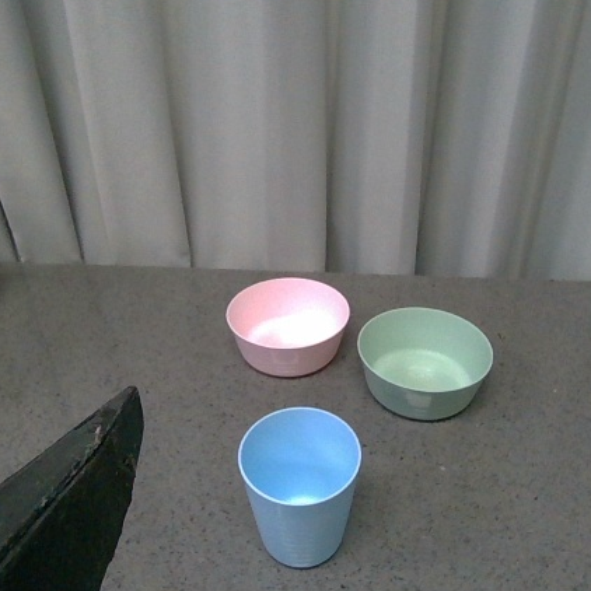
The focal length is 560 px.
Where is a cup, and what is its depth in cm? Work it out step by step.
Position in the image: (300, 453)
Edge pixels: (285, 410), (330, 557)
Span in pixels = √((330 − 285)² + (557 − 410)²) = 154 px
Physical span ≈ 10.0 cm
Depth = focal length × physical span / span in pixels = 560 × 10.0 / 154 = 36.4 cm
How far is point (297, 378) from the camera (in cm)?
53.3
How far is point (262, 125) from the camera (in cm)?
60.2
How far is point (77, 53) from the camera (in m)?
0.567
